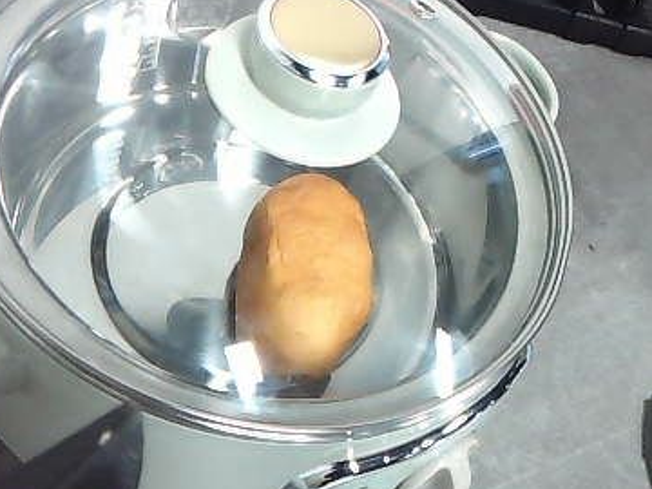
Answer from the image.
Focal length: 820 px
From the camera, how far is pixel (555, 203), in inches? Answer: 13.7 inches
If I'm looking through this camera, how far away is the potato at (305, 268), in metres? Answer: 0.334 metres
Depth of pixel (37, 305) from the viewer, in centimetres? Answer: 26.5 centimetres
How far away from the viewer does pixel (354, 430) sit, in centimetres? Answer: 27.0 centimetres
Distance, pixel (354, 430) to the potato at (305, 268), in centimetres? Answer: 8.4 centimetres
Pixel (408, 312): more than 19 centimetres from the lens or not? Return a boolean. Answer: true
